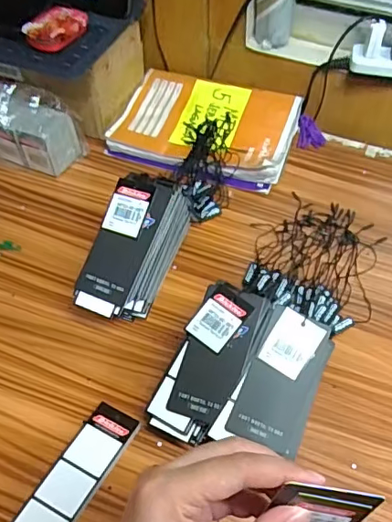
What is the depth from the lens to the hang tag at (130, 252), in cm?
44.6
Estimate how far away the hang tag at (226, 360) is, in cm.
41.1
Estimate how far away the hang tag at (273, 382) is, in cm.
40.5
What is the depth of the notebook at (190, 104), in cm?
61.1
